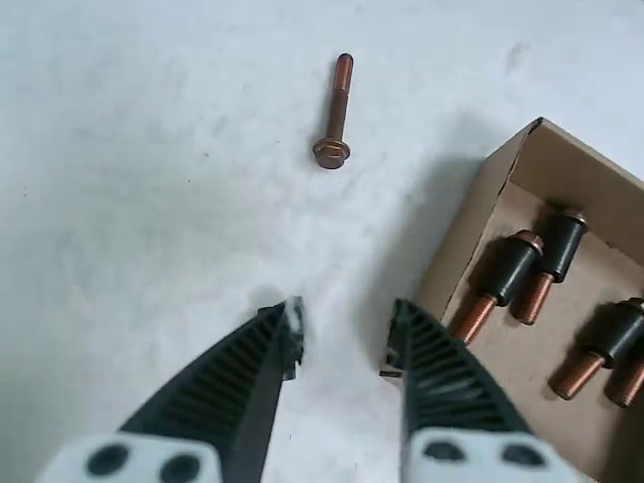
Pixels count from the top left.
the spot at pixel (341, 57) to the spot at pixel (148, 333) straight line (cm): 18.7
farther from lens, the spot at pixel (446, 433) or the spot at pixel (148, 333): spot at pixel (148, 333)
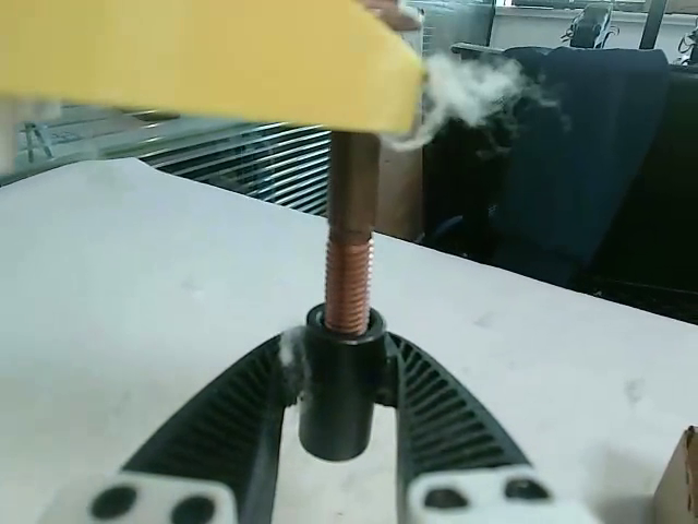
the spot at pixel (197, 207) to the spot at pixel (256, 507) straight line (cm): 54.0
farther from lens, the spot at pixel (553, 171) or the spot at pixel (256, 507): spot at pixel (553, 171)
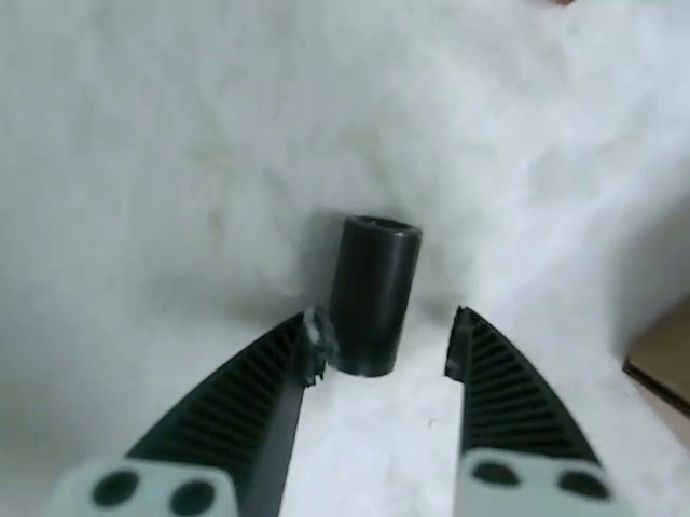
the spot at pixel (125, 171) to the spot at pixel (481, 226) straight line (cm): 8.7
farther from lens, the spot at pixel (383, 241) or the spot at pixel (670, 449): spot at pixel (670, 449)
